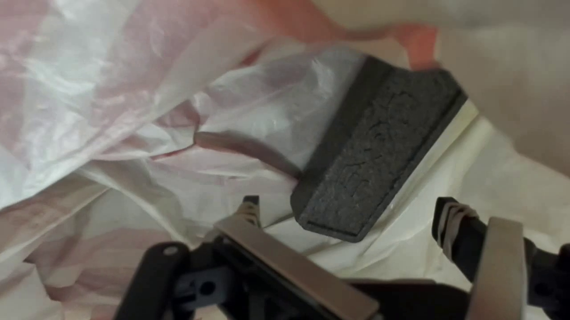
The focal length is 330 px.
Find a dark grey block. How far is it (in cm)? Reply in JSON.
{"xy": [401, 106], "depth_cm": 18.0}
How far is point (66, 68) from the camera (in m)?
0.138
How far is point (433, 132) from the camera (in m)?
0.192
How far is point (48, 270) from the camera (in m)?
0.221
